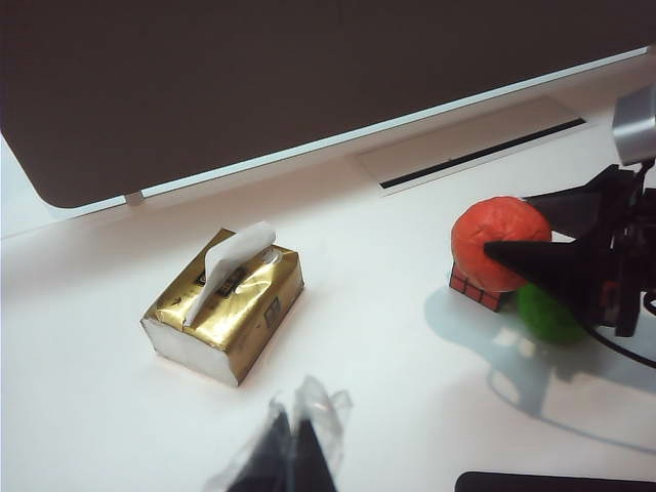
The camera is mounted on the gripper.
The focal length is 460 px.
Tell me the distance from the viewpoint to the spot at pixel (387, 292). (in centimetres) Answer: I'd estimate 51.4 cm.
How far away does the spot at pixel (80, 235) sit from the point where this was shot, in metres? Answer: 0.603 m.
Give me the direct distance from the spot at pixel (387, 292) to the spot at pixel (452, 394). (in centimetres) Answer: My estimate is 13.1 cm.
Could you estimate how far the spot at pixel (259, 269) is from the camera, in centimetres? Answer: Its depth is about 46.4 cm.
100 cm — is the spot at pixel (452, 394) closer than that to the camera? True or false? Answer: true
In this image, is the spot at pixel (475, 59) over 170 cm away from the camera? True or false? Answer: false
